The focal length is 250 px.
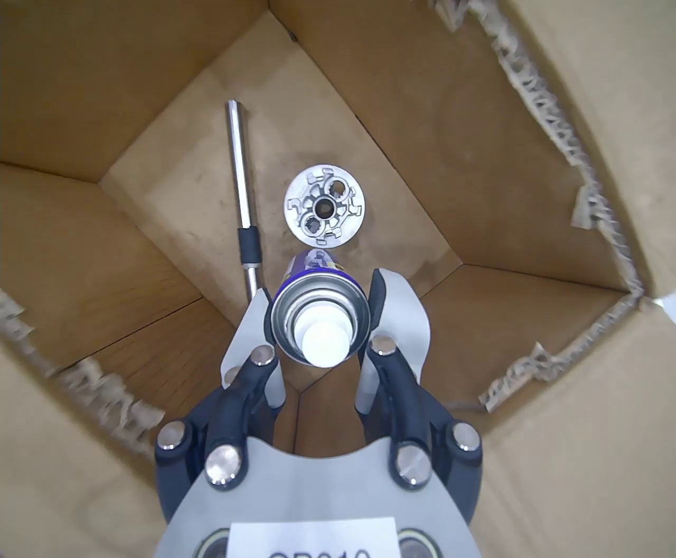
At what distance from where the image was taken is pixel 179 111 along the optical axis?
0.722 ft

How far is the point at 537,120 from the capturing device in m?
0.09

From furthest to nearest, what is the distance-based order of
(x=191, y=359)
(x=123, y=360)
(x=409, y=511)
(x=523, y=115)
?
(x=191, y=359)
(x=123, y=360)
(x=523, y=115)
(x=409, y=511)

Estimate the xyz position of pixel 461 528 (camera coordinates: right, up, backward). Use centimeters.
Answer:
(3.6, -6.4, -6.5)

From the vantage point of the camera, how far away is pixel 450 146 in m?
0.15

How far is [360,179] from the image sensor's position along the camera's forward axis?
236 millimetres

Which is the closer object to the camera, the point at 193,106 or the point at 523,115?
the point at 523,115

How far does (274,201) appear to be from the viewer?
238 mm

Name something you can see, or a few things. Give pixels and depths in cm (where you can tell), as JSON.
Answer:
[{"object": "round metal disc", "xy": [322, 205], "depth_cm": 21.1}, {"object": "purple spray can", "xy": [317, 317]}, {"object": "box floor", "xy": [175, 159], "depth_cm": 22.9}, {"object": "thin metal rod", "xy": [244, 194], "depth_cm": 22.5}]

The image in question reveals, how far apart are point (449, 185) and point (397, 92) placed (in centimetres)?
7.1

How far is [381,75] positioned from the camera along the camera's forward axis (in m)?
0.15

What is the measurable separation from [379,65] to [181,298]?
234 mm

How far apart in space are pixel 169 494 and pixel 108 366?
10.9 cm

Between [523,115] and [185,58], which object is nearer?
[523,115]

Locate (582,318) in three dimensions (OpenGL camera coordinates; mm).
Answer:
(123, -15, -114)

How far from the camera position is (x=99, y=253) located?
184 millimetres

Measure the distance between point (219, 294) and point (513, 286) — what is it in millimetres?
252

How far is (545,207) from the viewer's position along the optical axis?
118 millimetres
